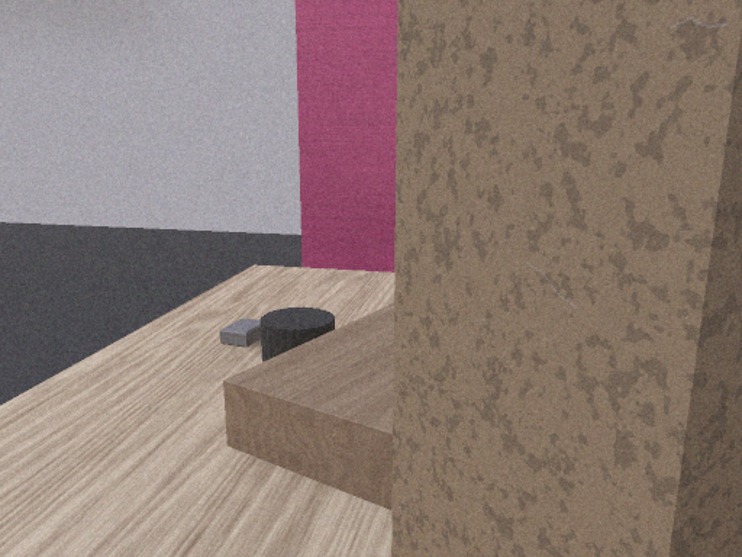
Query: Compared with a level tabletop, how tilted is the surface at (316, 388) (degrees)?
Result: 0
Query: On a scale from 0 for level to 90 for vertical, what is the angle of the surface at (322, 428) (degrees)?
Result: 90
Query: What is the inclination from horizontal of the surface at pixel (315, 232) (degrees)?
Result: 90
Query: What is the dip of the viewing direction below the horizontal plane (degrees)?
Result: 14
